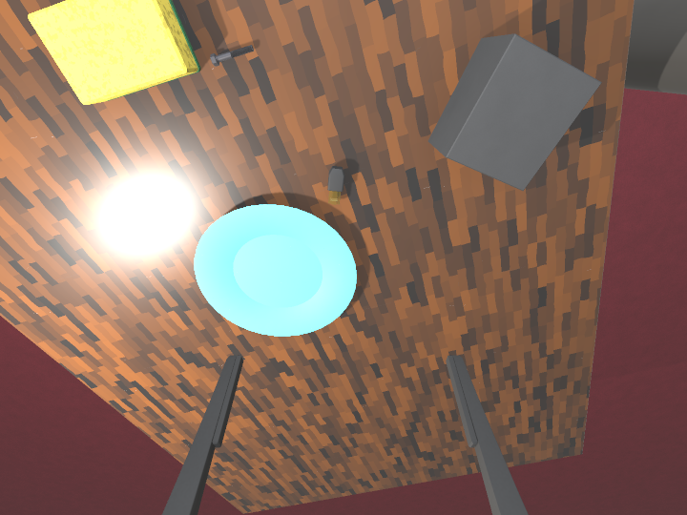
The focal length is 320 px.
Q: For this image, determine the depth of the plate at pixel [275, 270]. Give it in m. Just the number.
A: 0.380
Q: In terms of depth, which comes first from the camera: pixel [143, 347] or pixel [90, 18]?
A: pixel [90, 18]
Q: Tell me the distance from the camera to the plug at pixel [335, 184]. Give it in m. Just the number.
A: 0.315
